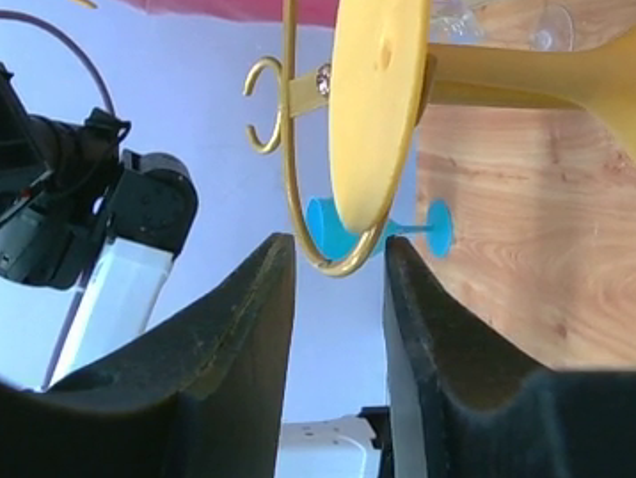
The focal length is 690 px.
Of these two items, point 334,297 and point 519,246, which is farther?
point 334,297

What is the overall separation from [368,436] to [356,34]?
0.611 metres

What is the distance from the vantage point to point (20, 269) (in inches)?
21.33

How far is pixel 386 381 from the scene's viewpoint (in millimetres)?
1072

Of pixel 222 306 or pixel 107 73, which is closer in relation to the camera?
pixel 222 306

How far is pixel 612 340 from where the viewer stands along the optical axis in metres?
0.571

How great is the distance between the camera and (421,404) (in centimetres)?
6.6

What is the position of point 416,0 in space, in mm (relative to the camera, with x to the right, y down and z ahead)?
(16, -38, 107)

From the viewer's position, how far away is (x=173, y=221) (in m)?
0.565

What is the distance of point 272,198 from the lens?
974 millimetres

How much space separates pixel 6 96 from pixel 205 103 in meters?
0.484

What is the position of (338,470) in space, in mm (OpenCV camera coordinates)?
(21, 221, 694)

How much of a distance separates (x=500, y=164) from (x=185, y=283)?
0.460 meters

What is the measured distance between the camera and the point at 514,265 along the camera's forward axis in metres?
0.715

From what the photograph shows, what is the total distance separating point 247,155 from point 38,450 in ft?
3.025

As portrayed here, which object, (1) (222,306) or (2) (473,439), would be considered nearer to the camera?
(2) (473,439)

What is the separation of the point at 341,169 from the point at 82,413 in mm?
115

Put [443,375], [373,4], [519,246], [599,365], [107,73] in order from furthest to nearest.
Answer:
[107,73] → [519,246] → [599,365] → [373,4] → [443,375]

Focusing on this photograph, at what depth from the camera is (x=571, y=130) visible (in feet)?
1.994

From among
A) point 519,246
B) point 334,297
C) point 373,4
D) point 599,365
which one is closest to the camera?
point 373,4

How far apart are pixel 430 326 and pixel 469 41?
2.529 feet

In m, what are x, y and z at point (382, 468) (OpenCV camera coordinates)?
(0.065, 0.223, 0.704)

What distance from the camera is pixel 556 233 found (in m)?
0.638
